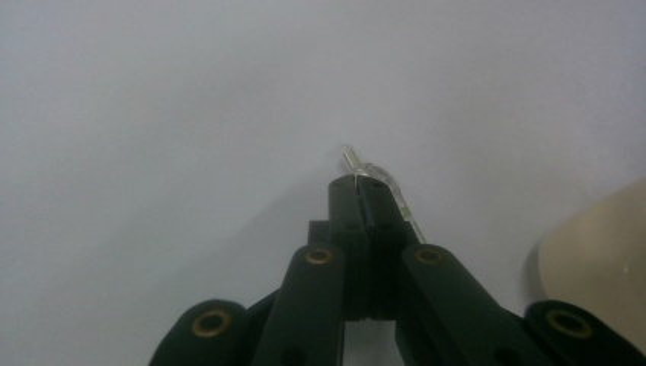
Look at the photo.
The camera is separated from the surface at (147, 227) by 10.3 cm.
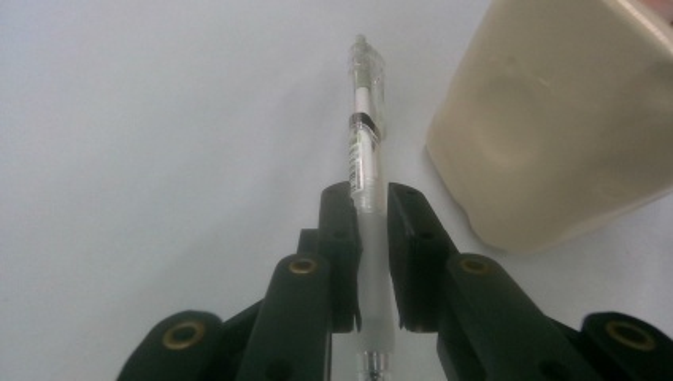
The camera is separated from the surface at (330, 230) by 8.3 cm.
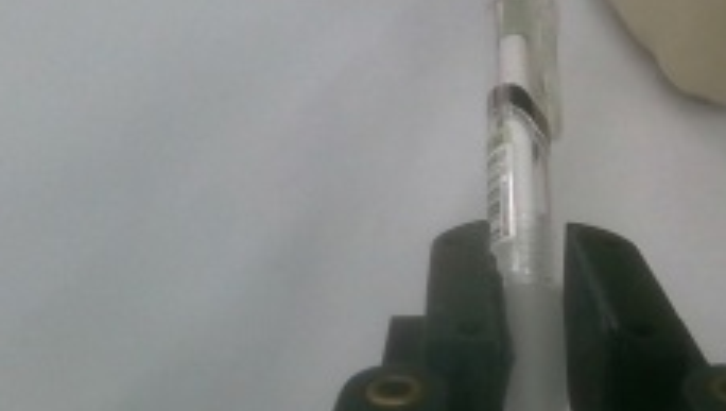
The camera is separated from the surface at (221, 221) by 19.3 cm.
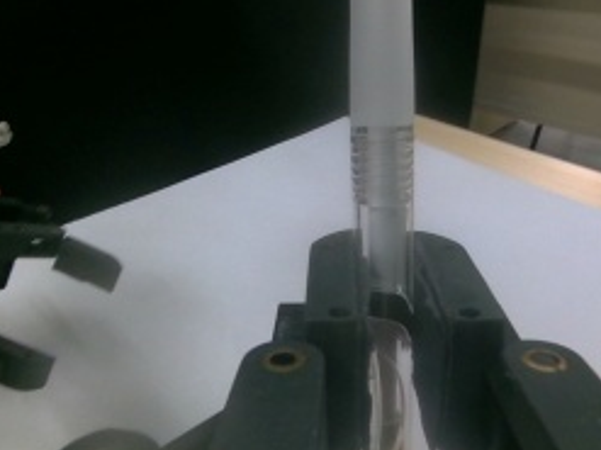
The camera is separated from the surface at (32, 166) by 85.3 cm.
